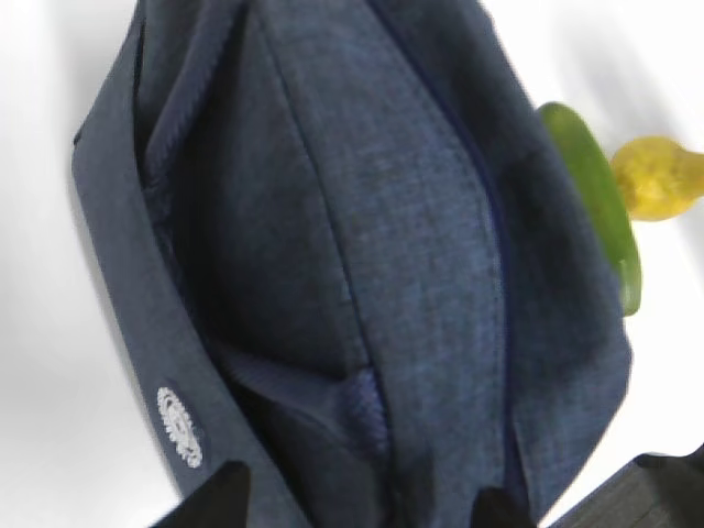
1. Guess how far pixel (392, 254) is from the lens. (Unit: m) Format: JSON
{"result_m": 0.137}
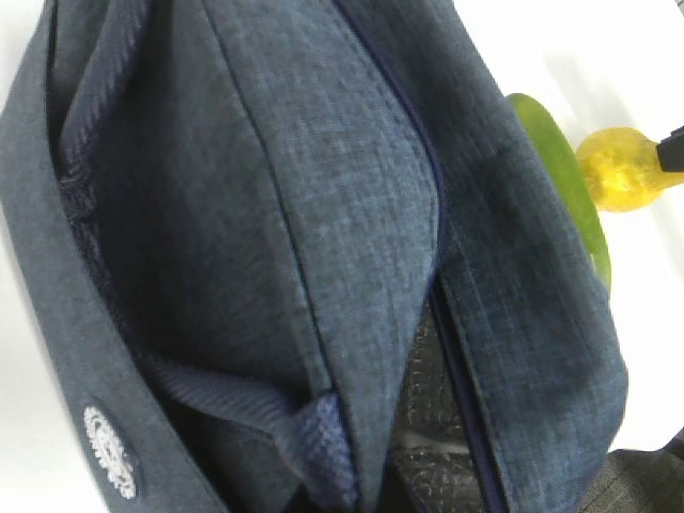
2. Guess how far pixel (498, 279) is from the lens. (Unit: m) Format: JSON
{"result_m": 0.142}
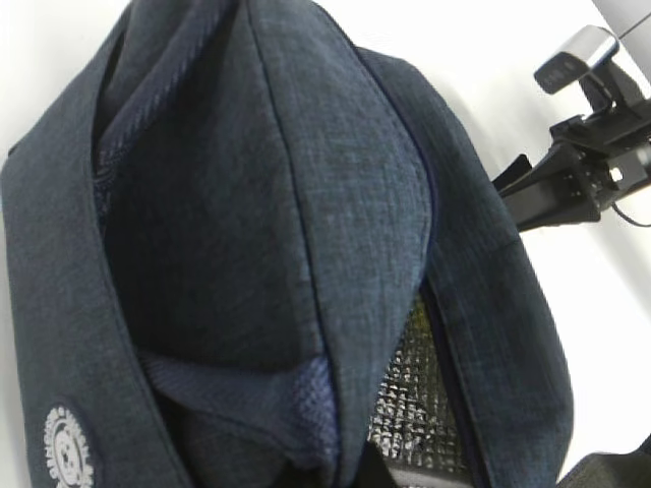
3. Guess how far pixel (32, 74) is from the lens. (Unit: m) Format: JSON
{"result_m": 0.310}
